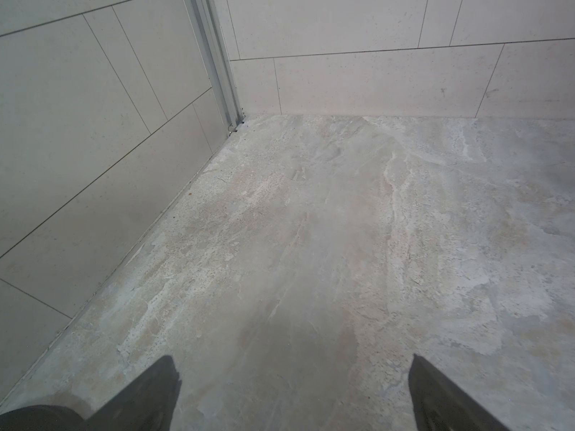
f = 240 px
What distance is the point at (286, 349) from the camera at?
about 16.4 centimeters
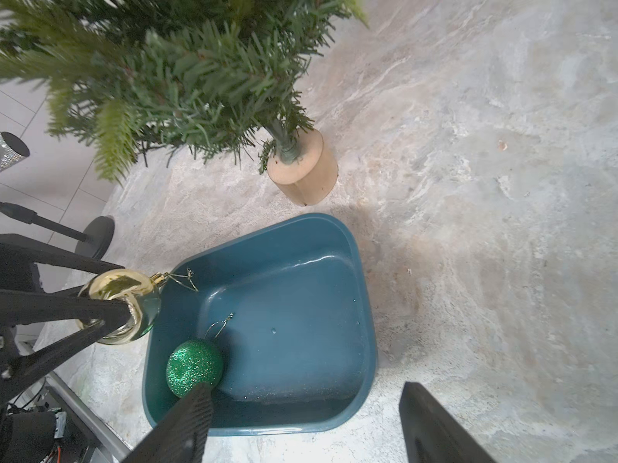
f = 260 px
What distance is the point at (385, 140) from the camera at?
about 32.2 centimeters
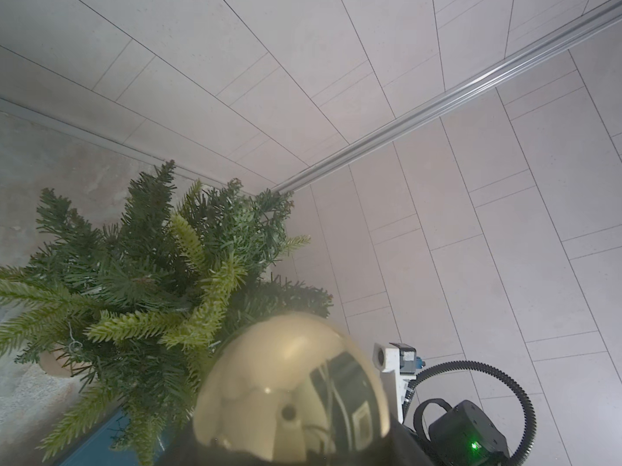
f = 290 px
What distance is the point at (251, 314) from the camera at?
about 20.8 centimeters
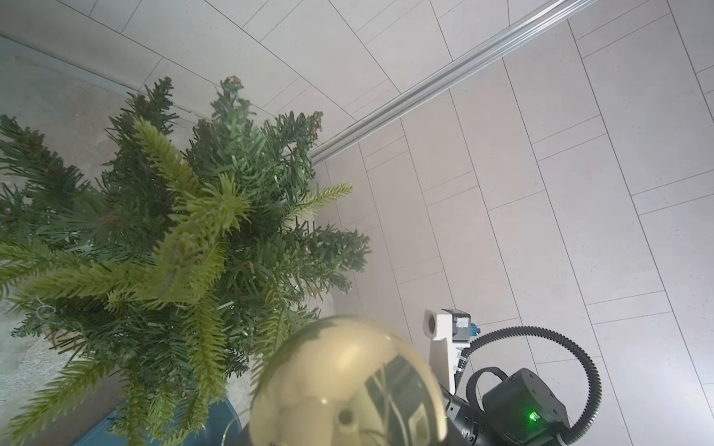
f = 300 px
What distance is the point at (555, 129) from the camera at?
about 66.8 centimeters
